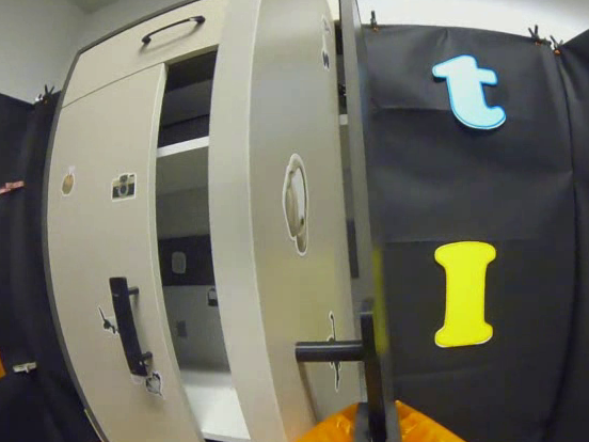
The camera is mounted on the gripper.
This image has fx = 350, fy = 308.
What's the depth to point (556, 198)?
633 mm
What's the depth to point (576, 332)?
590 mm
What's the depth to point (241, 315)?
109 mm
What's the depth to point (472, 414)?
614 mm
